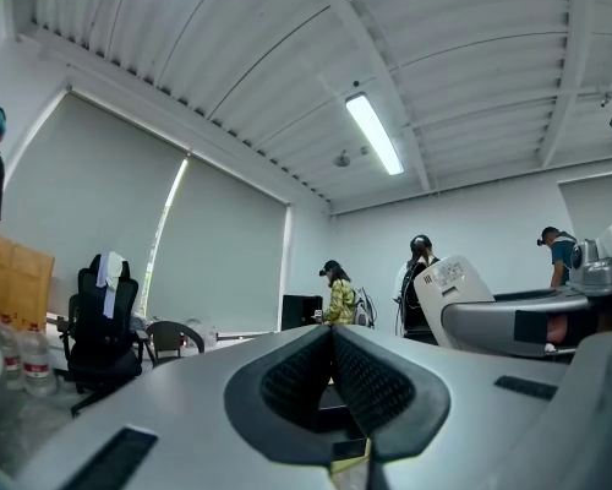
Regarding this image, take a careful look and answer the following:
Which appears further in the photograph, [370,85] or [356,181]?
[356,181]

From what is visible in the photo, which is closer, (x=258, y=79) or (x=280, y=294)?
(x=258, y=79)

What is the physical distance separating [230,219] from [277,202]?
1.050 meters

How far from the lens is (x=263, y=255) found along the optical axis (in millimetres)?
3219

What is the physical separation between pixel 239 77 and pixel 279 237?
258.0cm

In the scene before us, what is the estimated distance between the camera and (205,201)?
251.8 centimetres

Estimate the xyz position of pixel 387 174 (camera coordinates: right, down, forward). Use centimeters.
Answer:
(145.5, -128.4, 300.2)

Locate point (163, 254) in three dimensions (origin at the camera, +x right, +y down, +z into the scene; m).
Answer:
(-1.788, 0.126, 2.073)

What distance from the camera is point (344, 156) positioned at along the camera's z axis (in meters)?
2.214

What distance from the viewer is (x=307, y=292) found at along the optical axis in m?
3.646

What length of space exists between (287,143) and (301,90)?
3.071 ft

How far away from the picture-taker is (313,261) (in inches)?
152.34

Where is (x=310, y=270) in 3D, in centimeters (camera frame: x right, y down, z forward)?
(8.3, 51.6, 377.6)

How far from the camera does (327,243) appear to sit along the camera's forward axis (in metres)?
4.310

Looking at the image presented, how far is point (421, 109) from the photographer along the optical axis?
64.91 inches

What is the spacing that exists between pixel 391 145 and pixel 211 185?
253.3 cm

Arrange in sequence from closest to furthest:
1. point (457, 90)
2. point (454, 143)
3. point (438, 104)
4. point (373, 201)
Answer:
1. point (457, 90)
2. point (438, 104)
3. point (454, 143)
4. point (373, 201)

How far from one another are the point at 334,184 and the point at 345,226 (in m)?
1.071

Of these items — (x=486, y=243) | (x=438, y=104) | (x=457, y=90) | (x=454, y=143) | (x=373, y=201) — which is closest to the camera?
(x=457, y=90)

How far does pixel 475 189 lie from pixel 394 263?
7.053ft

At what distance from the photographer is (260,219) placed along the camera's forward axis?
3.227 meters

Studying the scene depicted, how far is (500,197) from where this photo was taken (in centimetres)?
218.8

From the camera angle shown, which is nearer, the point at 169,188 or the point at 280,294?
the point at 169,188
